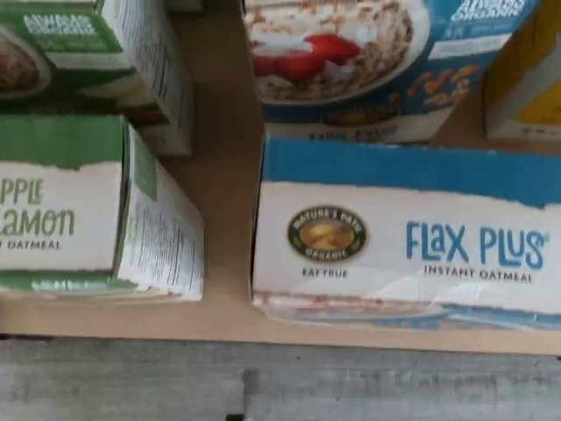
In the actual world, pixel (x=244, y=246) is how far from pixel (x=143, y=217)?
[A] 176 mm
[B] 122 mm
[A]
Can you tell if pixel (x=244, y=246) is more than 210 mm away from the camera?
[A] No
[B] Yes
[B]
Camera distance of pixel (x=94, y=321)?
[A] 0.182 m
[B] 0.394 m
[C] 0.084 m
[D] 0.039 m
[B]
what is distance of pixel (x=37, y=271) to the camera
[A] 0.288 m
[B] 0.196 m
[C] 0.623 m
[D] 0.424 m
[B]
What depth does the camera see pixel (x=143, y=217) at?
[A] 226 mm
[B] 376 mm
[A]
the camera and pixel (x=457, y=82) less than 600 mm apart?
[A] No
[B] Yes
[B]
